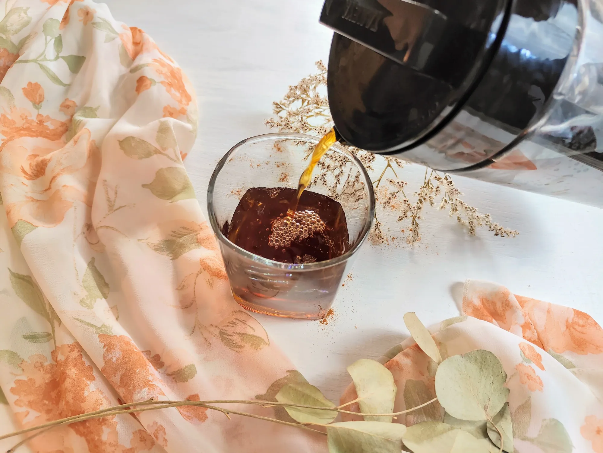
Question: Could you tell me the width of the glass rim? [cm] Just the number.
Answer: 8.2

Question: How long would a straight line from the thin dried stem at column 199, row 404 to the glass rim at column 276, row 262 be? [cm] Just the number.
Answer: 7.1

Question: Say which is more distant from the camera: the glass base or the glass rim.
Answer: glass base

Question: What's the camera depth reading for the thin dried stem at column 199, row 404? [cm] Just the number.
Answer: 26.5

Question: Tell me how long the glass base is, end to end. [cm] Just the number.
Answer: 4.8

